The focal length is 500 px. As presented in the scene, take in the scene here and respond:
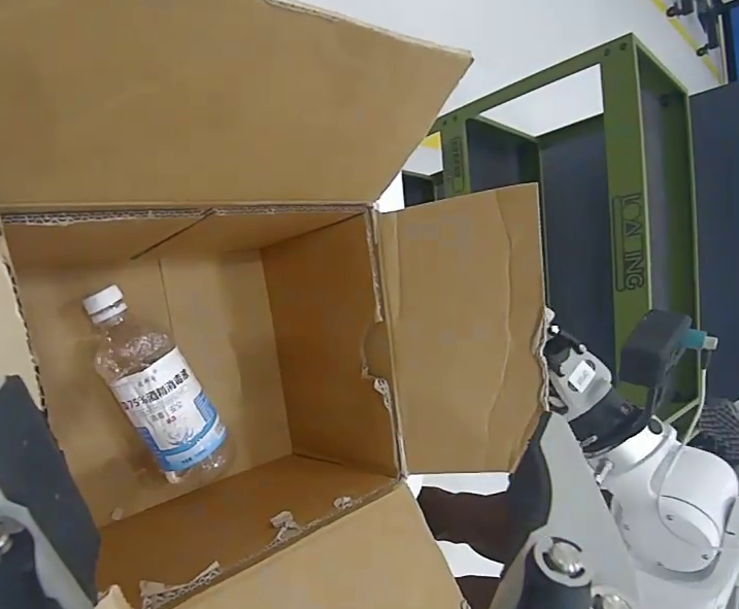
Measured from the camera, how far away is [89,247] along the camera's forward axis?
1.062 feet

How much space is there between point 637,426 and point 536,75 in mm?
772

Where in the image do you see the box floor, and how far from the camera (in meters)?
(232, 346), 0.488 meters

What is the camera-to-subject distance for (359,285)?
1.425 feet

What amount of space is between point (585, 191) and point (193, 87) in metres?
1.22

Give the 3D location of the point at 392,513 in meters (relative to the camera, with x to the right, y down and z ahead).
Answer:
(0.021, 0.172, 0.393)

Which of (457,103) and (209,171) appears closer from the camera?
(209,171)

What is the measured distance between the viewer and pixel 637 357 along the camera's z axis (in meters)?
0.41

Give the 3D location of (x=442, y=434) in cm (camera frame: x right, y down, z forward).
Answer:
(6.3, 11.0, 42.2)

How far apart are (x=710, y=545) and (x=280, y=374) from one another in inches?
16.67

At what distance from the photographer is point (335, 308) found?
0.46 metres

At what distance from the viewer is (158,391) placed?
312mm

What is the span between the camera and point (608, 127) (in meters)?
0.95

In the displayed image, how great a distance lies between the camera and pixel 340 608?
316 mm

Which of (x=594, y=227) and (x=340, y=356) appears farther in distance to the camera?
(x=594, y=227)

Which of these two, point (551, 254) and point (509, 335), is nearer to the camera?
point (509, 335)

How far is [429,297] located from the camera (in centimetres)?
41.8

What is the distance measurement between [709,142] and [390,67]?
1292 millimetres
